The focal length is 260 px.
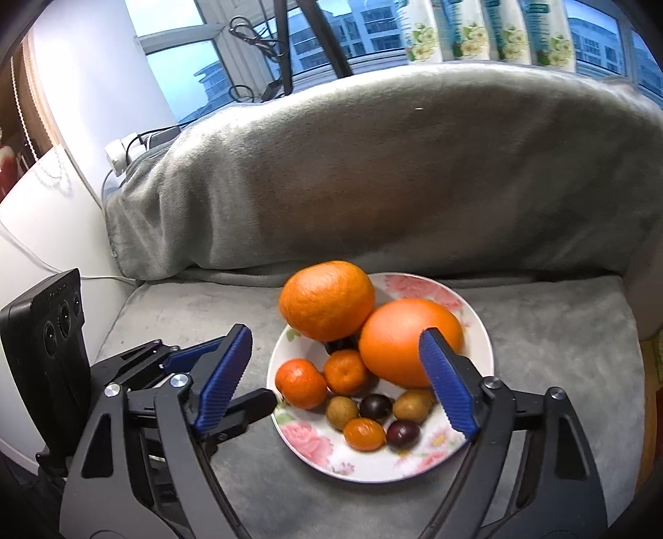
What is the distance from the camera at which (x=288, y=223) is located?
0.769ft

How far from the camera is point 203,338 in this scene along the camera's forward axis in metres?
0.289

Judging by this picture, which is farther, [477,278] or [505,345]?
[477,278]

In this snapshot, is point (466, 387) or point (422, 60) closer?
point (466, 387)

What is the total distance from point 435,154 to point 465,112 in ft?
0.124

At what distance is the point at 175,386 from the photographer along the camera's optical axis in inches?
2.55

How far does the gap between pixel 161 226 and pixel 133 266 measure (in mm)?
183

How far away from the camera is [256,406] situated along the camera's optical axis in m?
0.117

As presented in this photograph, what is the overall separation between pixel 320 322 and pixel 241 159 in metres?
0.145

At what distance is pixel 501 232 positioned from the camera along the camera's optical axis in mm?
179

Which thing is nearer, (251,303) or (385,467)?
(385,467)

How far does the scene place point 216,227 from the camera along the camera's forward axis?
0.275 m

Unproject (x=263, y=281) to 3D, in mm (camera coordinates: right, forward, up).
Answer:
(-91, 323, -25)

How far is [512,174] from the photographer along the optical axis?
5.64 inches

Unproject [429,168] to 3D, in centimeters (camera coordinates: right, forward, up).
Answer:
(6.9, 16.5, 6.7)

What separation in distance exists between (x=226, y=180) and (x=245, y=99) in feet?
2.762

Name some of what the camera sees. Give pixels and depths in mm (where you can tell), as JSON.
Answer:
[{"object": "brown fruit", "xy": [342, 412], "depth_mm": 163}, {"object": "dark plum", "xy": [374, 406], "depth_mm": 162}, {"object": "grey cloth", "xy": [559, 353]}, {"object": "plate", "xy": [475, 324], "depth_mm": 170}, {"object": "tiny orange fruit", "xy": [365, 433], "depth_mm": 143}, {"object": "big orange", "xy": [328, 300], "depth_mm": 169}]

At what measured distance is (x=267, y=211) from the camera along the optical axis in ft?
0.741
